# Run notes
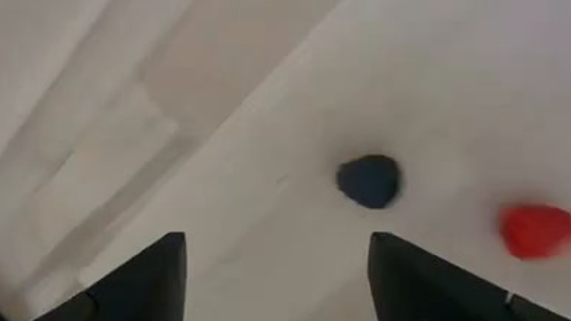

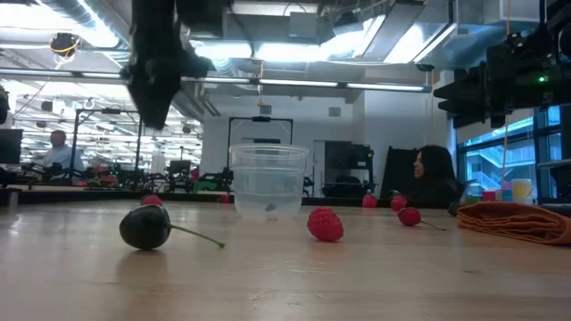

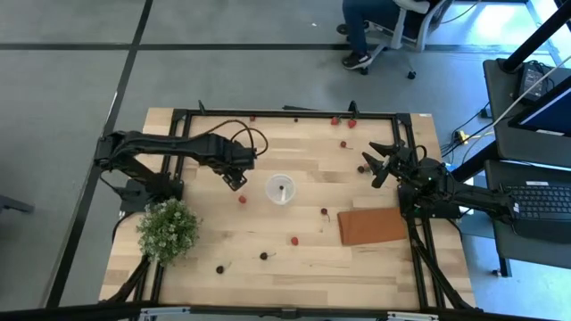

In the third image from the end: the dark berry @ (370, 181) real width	2.8 cm
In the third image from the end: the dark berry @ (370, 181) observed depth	21.2 cm
